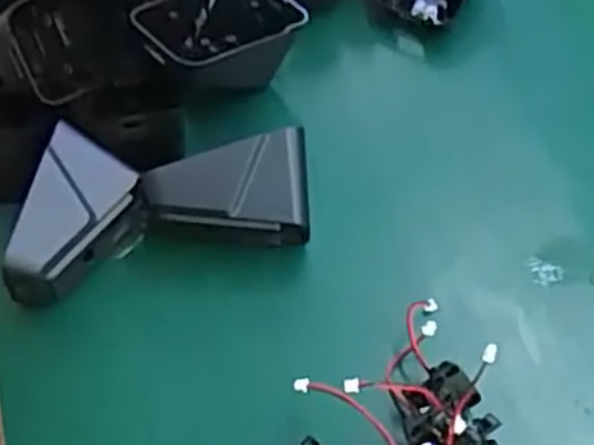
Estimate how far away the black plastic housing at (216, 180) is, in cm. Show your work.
Edge pixels: (140, 186), (307, 186)
Actual size: about 6.7 cm
Size in the image = 307 - 140 = 167 px
Focal length: about 880 px
Depth = focal length * actual size / size in the image = 880 * 6.7 / 167 = 35.3 cm
